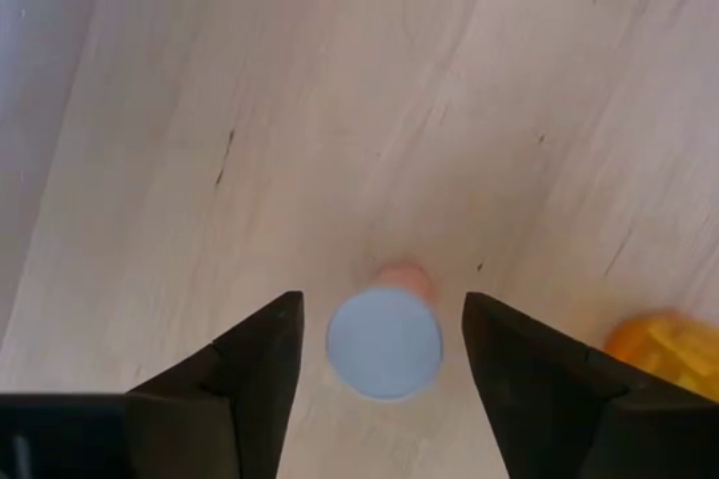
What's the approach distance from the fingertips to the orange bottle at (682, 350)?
18 mm
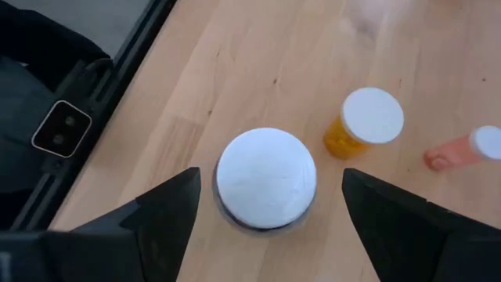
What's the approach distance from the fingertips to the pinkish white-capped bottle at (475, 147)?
78 mm
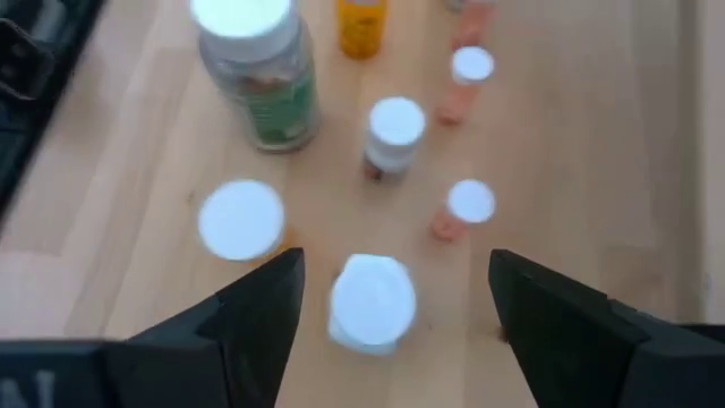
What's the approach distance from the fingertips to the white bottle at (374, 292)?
45 mm
